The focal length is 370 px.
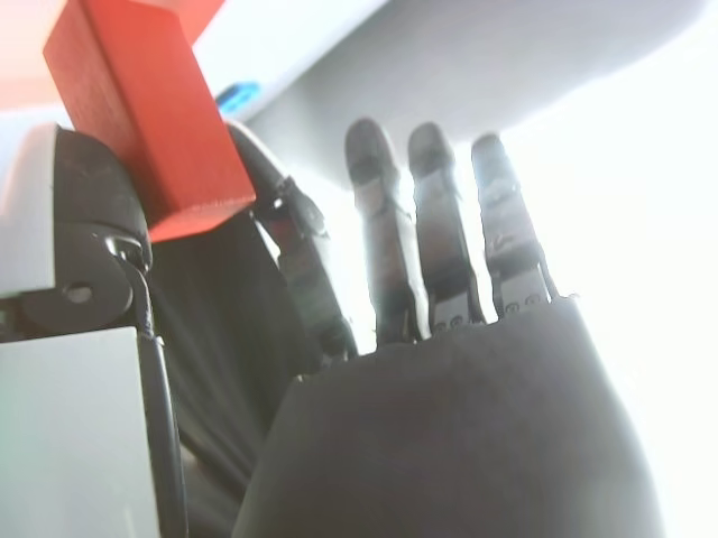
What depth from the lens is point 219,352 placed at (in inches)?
28.93

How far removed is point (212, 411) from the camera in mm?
724

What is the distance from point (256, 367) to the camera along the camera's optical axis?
763mm

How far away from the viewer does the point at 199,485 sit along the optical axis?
27.21 inches

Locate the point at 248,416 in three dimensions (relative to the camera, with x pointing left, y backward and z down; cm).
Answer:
(27.7, -75.5, 26.6)

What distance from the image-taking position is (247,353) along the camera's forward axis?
75.5 centimetres

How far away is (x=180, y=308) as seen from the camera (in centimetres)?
70.3

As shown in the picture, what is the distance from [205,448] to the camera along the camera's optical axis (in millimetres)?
707

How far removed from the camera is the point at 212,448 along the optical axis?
71.4cm

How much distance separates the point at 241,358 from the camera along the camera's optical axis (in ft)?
2.467

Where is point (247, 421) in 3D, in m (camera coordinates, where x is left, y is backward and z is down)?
(0.279, -0.755, 0.278)
